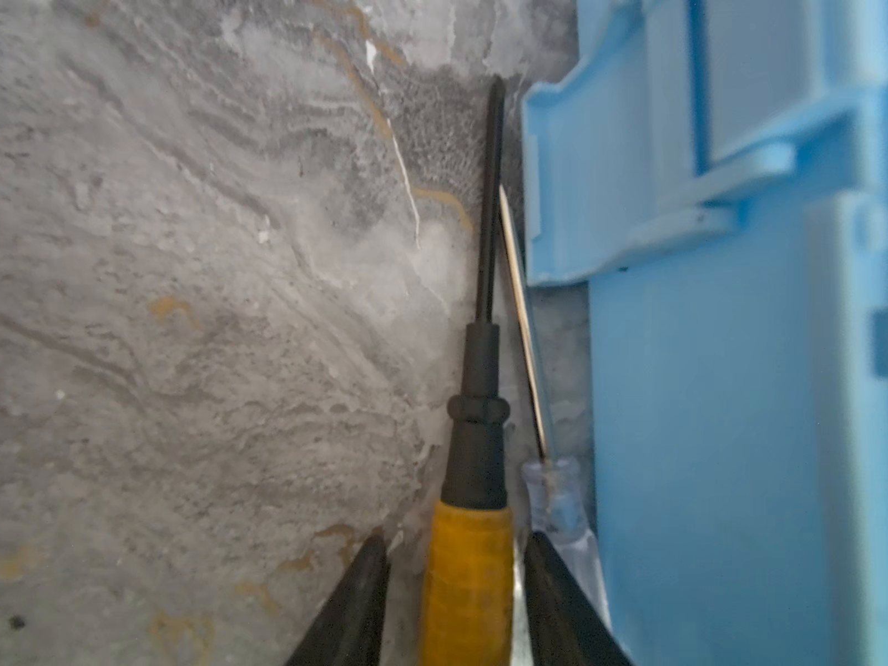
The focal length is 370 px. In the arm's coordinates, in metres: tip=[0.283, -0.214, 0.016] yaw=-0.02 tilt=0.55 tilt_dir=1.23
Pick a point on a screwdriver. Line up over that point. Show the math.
Screwdriver: at (467, 593)
Where the gripper would land: (451, 560)
Gap right in the picture ≈ 0.001 m
Gap up in the picture ≈ -0.002 m
Picture right, in the arm's axes = (cos(yaw), sin(yaw)) = (cos(-0.02), sin(-0.02)) = (1.000, -0.020)
Picture up, in the arm's axes = (-sin(yaw), cos(yaw)) = (0.020, 1.000)
Move = gap right × picture right + gap up × picture up = 0.001 × (1.000, -0.020) + (-0.002) × (0.020, 1.000) = (0.001, -0.002) m
New position = tip + move = (0.283, -0.214) + (0.001, -0.002) = (0.284, -0.216) m
Distance to move = √(0.001² + (-0.002)²) = 0.002 m
Lined up before moving (within 0.02 m)? 0.002 < 0.02, so yes
